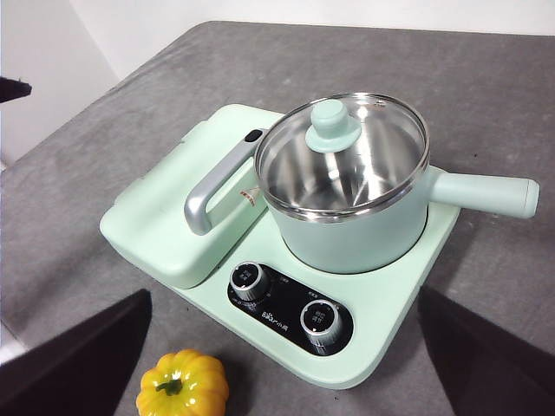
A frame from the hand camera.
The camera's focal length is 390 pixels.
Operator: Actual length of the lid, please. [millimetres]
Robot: The true length of the lid, not its pixel size, is 153 mm.
